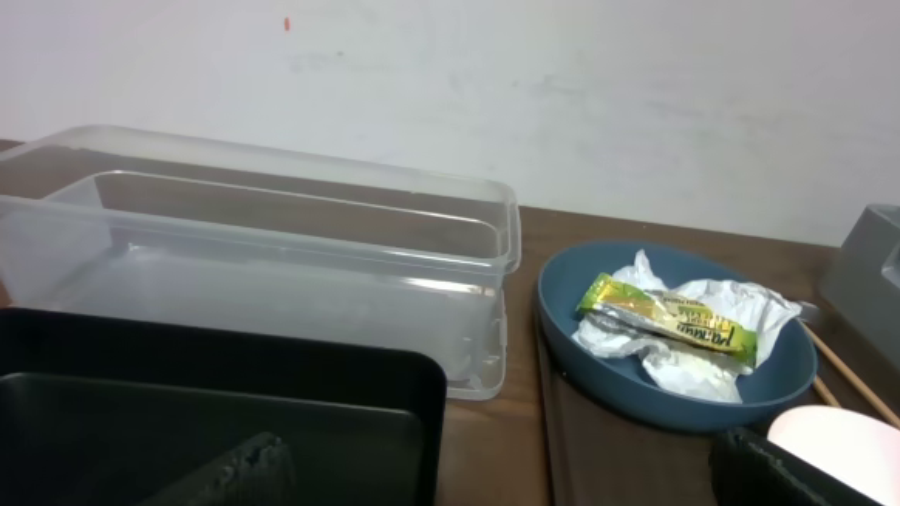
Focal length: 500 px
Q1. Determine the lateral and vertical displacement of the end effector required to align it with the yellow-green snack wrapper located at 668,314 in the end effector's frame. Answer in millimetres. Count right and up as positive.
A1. +135, -128

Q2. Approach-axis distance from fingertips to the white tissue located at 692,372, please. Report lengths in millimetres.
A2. 224

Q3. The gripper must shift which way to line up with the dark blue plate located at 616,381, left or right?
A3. right

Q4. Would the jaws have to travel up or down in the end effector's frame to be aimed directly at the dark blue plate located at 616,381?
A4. down

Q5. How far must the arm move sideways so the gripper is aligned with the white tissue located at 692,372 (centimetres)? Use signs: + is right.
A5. +13.9

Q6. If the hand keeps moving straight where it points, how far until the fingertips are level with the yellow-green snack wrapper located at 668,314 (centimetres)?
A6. 27.6

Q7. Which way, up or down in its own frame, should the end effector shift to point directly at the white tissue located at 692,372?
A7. down

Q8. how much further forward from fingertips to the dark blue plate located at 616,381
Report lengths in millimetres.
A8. 183

